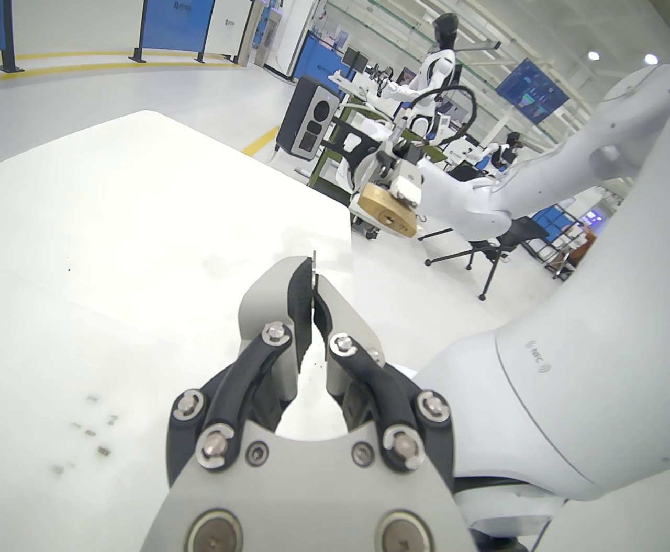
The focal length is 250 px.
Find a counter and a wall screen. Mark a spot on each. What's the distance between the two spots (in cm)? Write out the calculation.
Counter: pixel (131, 208), depth ~ 37.3 cm
Wall screen: pixel (529, 95), depth ~ 396.6 cm
Gap across the image ~ 501.1 cm
Depth gap = 396.6 - 37.3 = 359.3 cm
Total distance = sqrt(gap across the image**2 + depth gap**2) = sqrt(501.1**2 + 359.3**2) = 616.6 cm
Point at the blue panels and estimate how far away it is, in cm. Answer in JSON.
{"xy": [172, 23], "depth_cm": 259.0}
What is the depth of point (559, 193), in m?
0.385
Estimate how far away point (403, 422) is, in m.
0.065
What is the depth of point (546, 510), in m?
0.241
